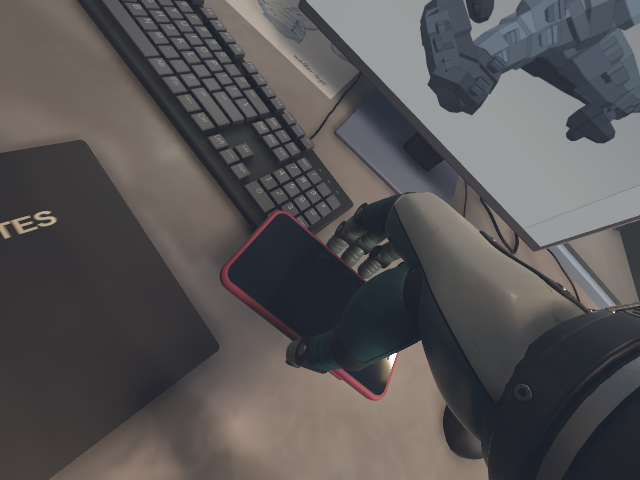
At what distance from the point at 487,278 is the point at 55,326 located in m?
0.245

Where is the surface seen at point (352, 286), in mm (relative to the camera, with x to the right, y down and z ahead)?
(26, 37, 205)

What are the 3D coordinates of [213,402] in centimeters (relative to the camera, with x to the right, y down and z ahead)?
(-8.4, 12.9, 20.6)

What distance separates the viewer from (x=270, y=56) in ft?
1.294

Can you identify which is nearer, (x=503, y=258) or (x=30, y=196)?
(x=503, y=258)

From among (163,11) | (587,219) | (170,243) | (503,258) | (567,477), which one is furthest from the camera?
(587,219)

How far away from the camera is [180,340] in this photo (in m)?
0.201

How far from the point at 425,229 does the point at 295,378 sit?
0.669 ft

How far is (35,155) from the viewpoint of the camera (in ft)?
0.651

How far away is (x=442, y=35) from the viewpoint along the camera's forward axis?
0.986 feet

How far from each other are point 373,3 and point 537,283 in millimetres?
377

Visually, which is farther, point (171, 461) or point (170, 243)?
point (170, 243)

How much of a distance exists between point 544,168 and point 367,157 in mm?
233

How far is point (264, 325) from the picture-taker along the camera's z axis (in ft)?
0.810

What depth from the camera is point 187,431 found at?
192mm

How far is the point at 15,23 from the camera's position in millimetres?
237

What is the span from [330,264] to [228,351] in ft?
0.388

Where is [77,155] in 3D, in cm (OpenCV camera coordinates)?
(-19.8, -6.9, 21.2)

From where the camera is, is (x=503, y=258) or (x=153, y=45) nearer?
(x=503, y=258)

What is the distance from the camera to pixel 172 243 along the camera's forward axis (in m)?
0.234

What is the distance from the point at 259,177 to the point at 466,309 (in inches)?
10.13

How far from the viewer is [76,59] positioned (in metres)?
0.252

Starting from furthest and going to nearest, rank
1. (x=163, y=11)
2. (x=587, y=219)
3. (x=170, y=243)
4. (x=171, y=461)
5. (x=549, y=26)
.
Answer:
(x=587, y=219)
(x=163, y=11)
(x=549, y=26)
(x=170, y=243)
(x=171, y=461)
